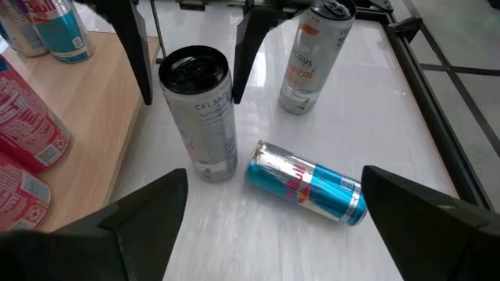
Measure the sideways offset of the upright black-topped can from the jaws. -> 1.9 inches left.
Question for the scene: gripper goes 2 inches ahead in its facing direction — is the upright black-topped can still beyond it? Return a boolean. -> True
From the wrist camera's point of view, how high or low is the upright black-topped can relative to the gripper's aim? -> Target offset 0.4 inches up.
